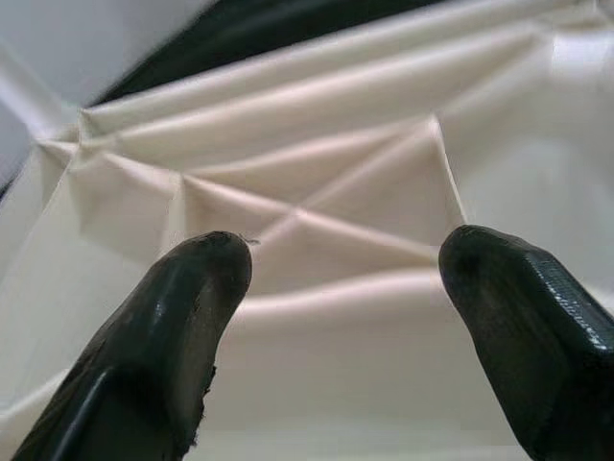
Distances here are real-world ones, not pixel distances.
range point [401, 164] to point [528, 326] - 175 mm.
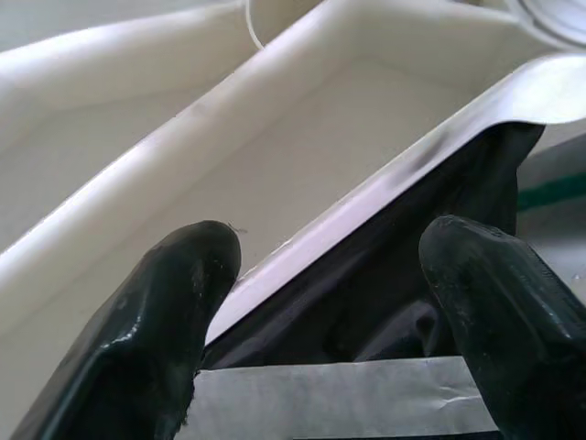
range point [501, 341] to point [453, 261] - 21 mm.
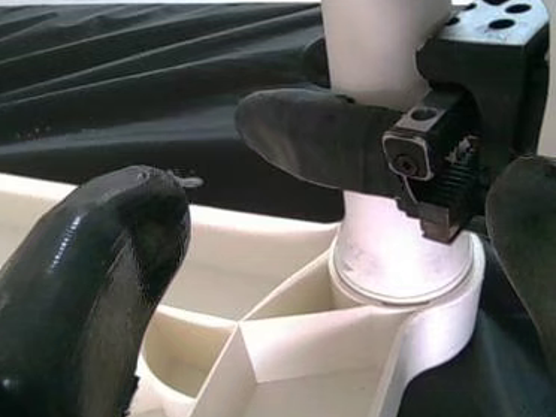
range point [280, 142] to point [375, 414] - 99 mm.
